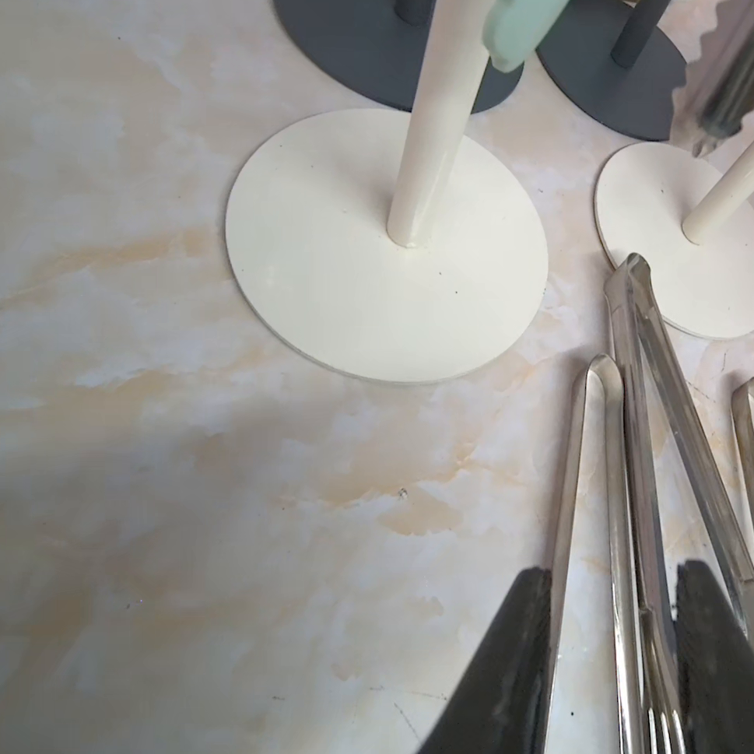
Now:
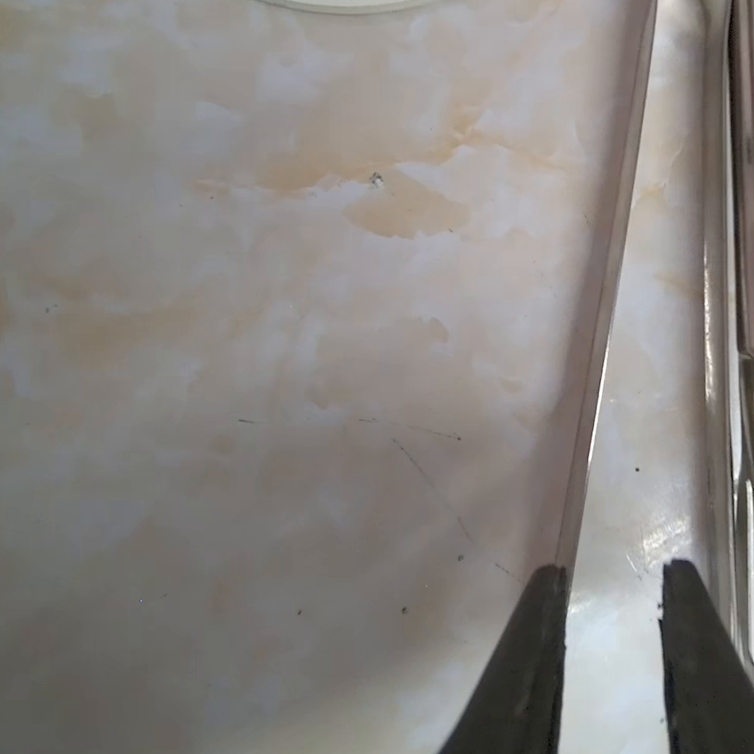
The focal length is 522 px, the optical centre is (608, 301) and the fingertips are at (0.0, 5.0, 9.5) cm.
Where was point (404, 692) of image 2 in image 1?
out of view
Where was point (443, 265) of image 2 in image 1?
[443, 555]
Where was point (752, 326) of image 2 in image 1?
[647, 590]
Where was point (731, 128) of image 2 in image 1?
[625, 458]
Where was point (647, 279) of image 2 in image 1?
[577, 561]
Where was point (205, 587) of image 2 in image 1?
out of view
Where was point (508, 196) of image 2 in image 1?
[489, 503]
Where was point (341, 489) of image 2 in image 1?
out of view
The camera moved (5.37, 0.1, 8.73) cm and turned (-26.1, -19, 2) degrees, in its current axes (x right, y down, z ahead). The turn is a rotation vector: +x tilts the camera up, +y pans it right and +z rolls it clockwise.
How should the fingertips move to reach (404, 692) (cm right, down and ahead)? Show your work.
In image 1: out of view, so can't triangulate
Estimated depth ≈ 13.0 cm
Right of the camera ≈ -5.1 cm
Down from the camera ≈ 9.2 cm
Offset = (right, down, depth) − fingertips = (-5.1, 9.2, 13.0) − (0.0, 5.0, 9.5) = (-5.1, 4.2, 3.5) cm
Between the fingers? no
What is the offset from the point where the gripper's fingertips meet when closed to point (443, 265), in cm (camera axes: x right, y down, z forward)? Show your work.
In image 1: (443, 555)
Lens distortion: small
Corrected for the turn = (443, 555) rotated by (26.1, 19, -2) degrees = (635, 295)
Shift in x = 635 − 443 = 192 px
Pixels from centre = 635 − 608 = 27 px
Depth = (focal length × move right − pixels from centre × move ahead) / shift = (522 × 5.37 − 27 × 8.73) / 192 = (2803.14 − 235.71) / 192 = 2567.43 / 192 = 13.4 cm
Right of the camera = (x − centre x) × depth / focal length = (443 − 608) × 13.4 / 522 = -4.2 cm
Down from the camera = (y − centre y) × depth / focal length = (265 − 301) × 13.4 / 522 = -0.9 cm
Offset = (right, down, depth) − fingertips = (-4.2, -0.9, 13.4) − (0.0, 5.0, 9.5) = (-4.2, -5.9, 3.9) cm
Between the fingers? no
